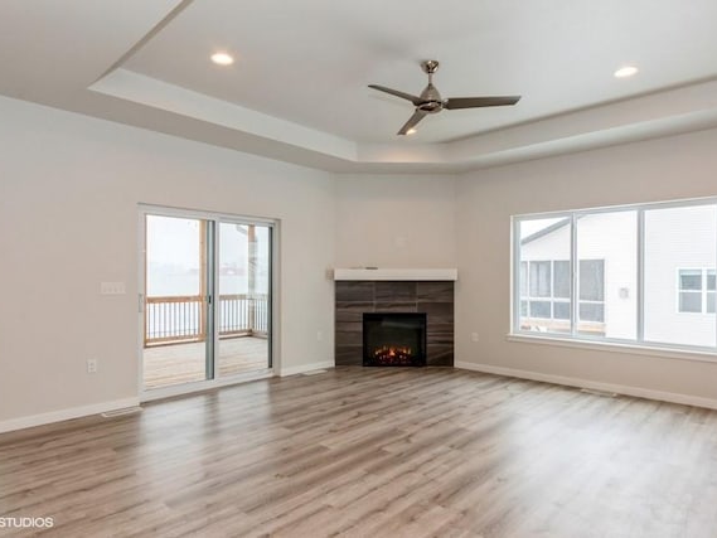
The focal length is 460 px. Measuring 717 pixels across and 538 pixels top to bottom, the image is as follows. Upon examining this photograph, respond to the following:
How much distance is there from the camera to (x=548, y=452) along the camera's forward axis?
3.46 meters

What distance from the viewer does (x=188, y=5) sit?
2.83m

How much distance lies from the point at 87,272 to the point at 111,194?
78 centimetres

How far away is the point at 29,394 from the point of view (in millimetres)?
3884

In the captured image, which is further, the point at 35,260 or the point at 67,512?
the point at 35,260

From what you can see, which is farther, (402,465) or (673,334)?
(673,334)

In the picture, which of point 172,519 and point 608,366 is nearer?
point 172,519

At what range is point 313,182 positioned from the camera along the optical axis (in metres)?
6.38

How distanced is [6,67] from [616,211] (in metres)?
5.93

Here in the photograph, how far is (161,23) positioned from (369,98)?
2050 mm

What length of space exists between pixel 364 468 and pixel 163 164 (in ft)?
11.9

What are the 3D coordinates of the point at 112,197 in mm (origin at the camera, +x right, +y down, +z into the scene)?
(-2383, -695, 4441)

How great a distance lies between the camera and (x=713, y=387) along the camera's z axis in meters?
4.68

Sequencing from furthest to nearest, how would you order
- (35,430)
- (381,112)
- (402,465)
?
(381,112) → (35,430) → (402,465)

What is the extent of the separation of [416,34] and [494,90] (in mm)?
1351

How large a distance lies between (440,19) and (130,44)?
2031 mm

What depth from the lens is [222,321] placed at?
18.0ft

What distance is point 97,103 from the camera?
3.94 metres

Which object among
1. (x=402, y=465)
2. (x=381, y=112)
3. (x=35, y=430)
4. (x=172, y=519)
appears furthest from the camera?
(x=381, y=112)

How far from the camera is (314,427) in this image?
12.9 feet

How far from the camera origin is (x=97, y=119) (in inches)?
170

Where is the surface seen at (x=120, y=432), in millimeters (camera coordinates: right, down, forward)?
(-1957, 1345, 3763)

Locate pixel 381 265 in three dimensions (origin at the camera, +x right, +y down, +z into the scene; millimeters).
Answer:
(322, -53, 6681)
